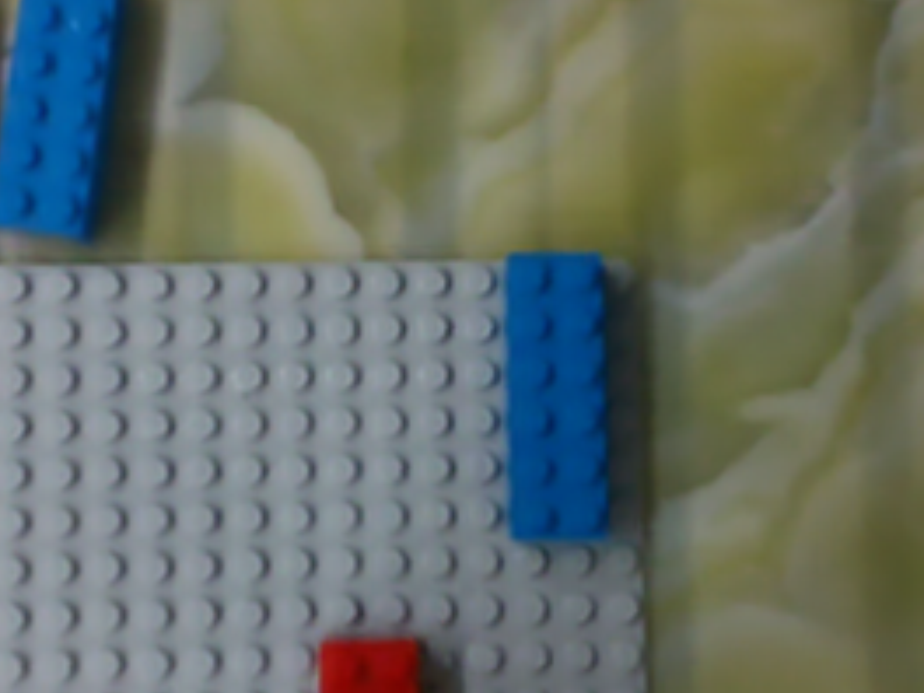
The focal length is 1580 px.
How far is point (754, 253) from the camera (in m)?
0.277
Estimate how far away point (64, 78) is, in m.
0.264
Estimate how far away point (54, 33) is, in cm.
26.4
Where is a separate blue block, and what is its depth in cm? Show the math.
Location: (61, 78)
Endpoints: (9, 86), (109, 100)
Size in pixels = √((109 - 9)² + (100 - 86)²) = 101 px
True size ≈ 1.7 cm
Depth = focal length · true size / size in pixels = 1580 · 1.7 / 101 = 26.6 cm
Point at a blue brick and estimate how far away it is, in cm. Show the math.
Location: (561, 362)
Endpoints: (555, 256), (560, 536)
Size in pixels = √((560 - 555)² + (536 - 256)²) = 280 px
True size ≈ 4.7 cm
Depth = focal length · true size / size in pixels = 1580 · 4.7 / 280 = 26.5 cm
